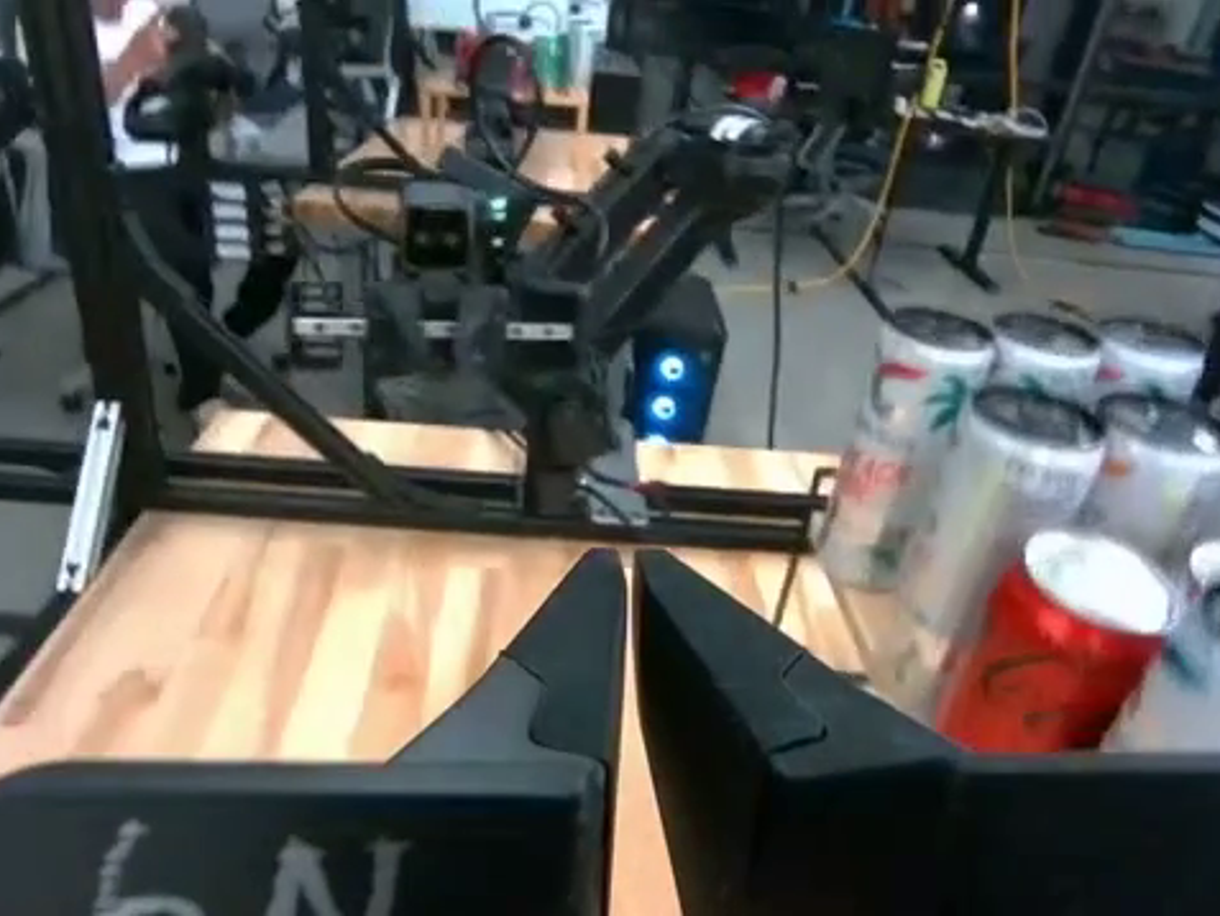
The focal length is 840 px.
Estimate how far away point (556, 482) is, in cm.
73.2
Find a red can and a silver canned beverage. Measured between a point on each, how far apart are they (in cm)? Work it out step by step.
Red can: at (1060, 656), depth ≈ 28.9 cm
Silver canned beverage: at (1149, 351), depth ≈ 41.8 cm
Gap in the image plane ≈ 17.4 cm
Depth gap = 41.8 − 28.9 = 12.9 cm
Distance = √(gap in the image plane² + depth gap²) = √(17.4² + 12.9²) = 21.7 cm
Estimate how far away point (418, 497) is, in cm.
73.6
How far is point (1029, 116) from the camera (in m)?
3.917
